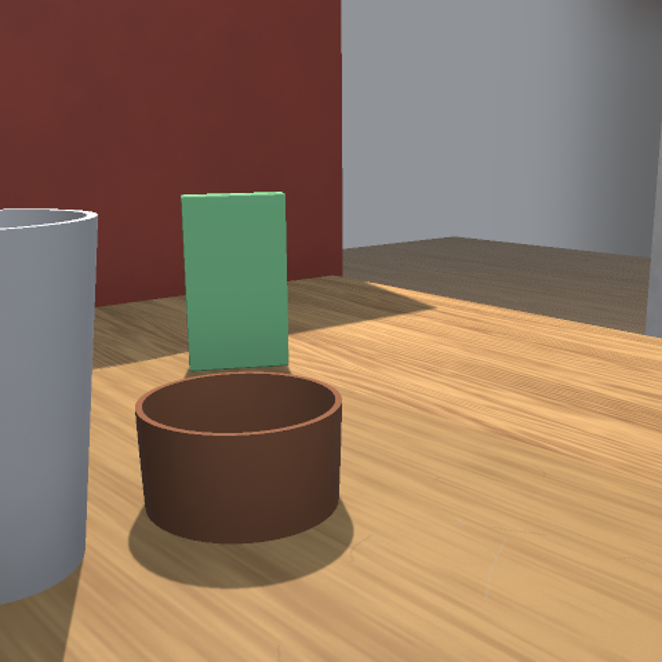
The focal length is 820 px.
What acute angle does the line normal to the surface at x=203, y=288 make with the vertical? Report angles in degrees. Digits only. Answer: 90
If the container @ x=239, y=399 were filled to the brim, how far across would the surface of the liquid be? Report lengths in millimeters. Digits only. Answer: 67
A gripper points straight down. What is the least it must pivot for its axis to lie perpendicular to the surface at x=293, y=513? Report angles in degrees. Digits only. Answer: 88
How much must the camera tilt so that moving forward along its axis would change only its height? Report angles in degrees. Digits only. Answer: 77
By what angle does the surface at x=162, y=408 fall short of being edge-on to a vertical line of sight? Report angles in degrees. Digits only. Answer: 2
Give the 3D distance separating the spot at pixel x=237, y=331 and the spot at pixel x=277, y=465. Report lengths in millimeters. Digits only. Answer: 208
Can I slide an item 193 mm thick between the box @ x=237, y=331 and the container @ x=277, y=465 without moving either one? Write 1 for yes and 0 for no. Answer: 0
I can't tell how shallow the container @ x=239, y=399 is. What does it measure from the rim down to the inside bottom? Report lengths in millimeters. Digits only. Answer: 33
